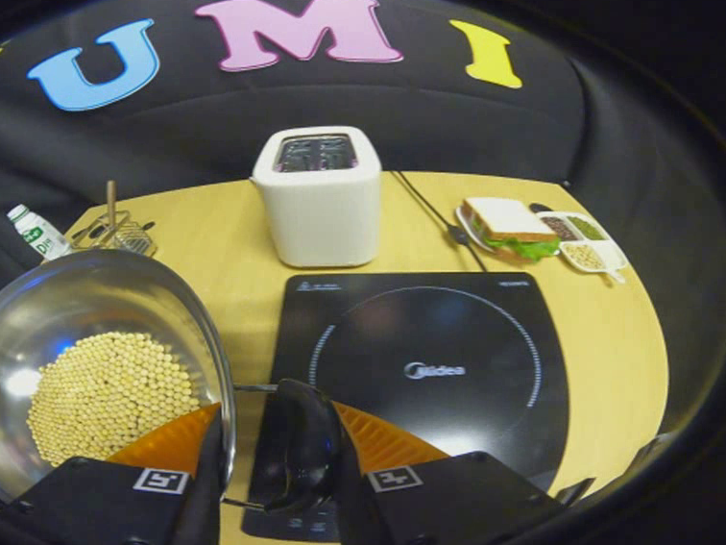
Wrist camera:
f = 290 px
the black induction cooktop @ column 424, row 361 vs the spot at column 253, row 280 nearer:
the black induction cooktop @ column 424, row 361
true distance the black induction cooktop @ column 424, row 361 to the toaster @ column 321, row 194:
190 mm
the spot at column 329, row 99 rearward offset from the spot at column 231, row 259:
150 mm
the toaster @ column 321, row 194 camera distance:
261 mm
